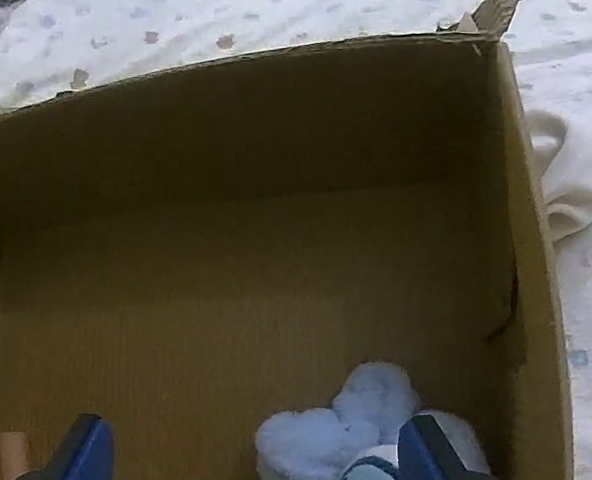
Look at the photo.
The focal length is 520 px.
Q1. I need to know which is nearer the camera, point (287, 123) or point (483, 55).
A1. point (483, 55)

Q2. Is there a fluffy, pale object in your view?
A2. Yes, there is.

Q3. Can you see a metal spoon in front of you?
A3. No, there is no metal spoon in view.

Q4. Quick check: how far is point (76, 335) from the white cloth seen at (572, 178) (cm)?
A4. 26.8

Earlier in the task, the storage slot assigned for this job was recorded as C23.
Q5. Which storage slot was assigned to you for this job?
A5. Slot C23.

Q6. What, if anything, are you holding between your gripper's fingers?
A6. Nothing that can be seen.

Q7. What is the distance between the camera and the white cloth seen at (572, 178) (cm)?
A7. 23.2

